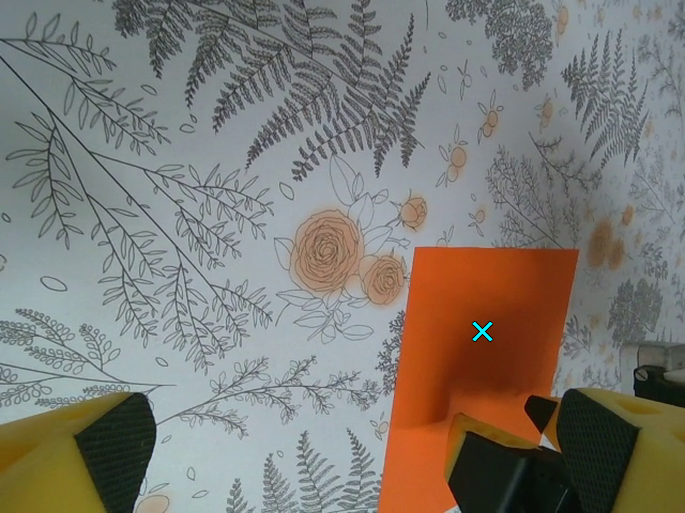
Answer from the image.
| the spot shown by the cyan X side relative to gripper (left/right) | Right |
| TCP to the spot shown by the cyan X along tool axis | 16.6 centimeters |
